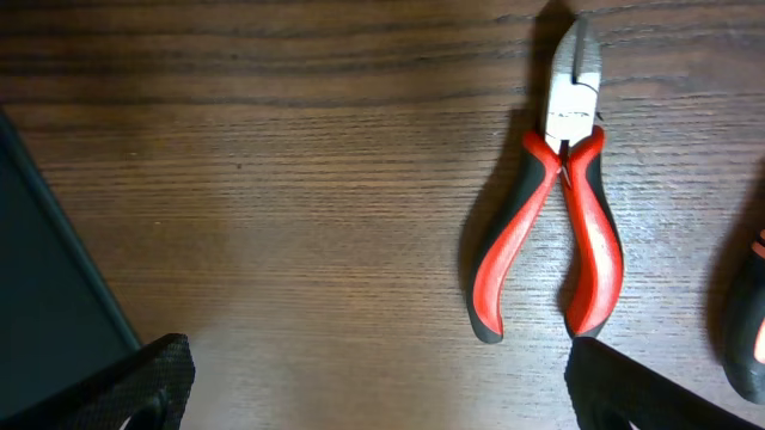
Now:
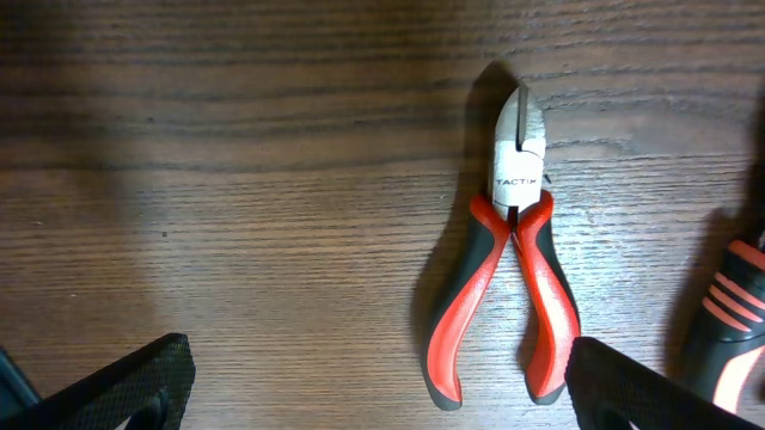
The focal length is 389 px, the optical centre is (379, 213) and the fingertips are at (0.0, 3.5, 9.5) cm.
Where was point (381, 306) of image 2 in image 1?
[431, 241]
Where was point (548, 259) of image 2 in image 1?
[595, 197]
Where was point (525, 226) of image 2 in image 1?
[575, 160]
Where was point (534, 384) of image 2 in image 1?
[574, 322]
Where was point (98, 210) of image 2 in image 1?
[183, 143]
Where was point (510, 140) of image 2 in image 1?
[567, 73]
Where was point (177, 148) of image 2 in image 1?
[255, 84]
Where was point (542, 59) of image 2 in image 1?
out of view
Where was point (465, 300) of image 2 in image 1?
[510, 239]
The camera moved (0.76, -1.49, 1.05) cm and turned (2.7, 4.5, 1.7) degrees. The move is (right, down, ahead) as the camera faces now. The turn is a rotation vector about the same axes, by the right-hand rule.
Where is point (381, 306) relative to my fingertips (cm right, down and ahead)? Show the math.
Match in image 1: (431, 241)
Lens distortion: small
Corrected for the turn = (431, 241) rotated by (-2.7, -4.5, -1.7) degrees = (401, 258)
Parallax in y = 258 - 306 = -48 px
Pixels from centre = 258 - 213 = 45 px
Depth = (focal length * move down - pixels from centre * move ahead) / parallax = (389 * (-1.49) - 45 * 1.05) / (-48) = (-579.61 - 47.25) / (-48) = -626.86 / (-48) = 13.1 cm
Right of the camera = (x - centre x) * depth / focal length = (381 - 379) * 13.1 / 389 = 0.1 cm
Down from the camera = (y - centre y) * depth / focal length = (306 - 213) * 13.1 / 389 = 3.1 cm
From the fingertips = (right, down, depth) - fingertips = (0.1, 3.1, 13.1) - (0.0, 3.5, 9.5) = (0.1, -0.4, 3.6) cm
Would the fingertips close on that exact spot? no
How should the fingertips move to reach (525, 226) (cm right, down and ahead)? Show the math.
Match in image 1: (575, 160)
Lens distortion: small
Corrected for the turn = (575, 160) rotated by (-2.7, -4.5, -1.7) degrees = (536, 175)
Parallax in y = 175 - 226 = -51 px
Pixels from centre = 175 - 213 = -38 px
Depth = (focal length * move down - pixels from centre * move ahead) / parallax = (389 * (-1.49) - (-38) * 1.05) / (-51) = (-579.61 - (-39.9)) / (-51) = -539.71 / (-51) = 10.6 cm
Right of the camera = (x - centre x) * depth / focal length = (525 - 379) * 10.6 / 389 = 4.0 cm
Down from the camera = (y - centre y) * depth / focal length = (226 - 213) * 10.6 / 389 = 0.4 cm
From the fingertips = (right, down, depth) - fingertips = (4.0, 0.4, 10.6) - (0.0, 3.5, 9.5) = (4.0, -3.1, 1.1) cm
Would the fingertips close on that exact spot? no
